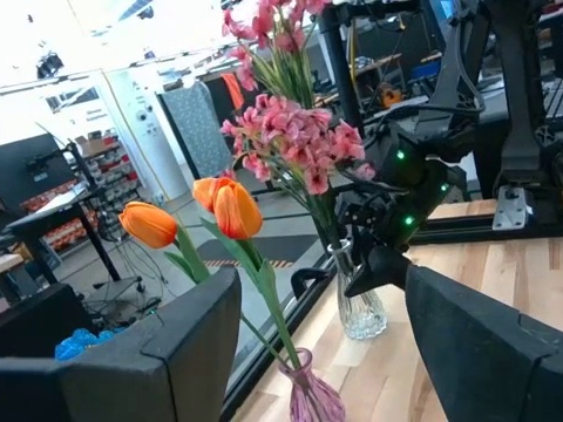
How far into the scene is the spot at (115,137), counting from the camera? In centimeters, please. roughly 536.4 centimeters
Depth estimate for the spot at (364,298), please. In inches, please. roughly 21.9 inches
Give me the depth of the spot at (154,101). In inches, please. roughly 218.3 inches
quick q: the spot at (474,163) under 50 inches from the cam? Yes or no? yes
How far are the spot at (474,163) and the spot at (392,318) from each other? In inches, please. roughly 22.8 inches
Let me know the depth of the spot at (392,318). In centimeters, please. roughly 57.4 centimeters
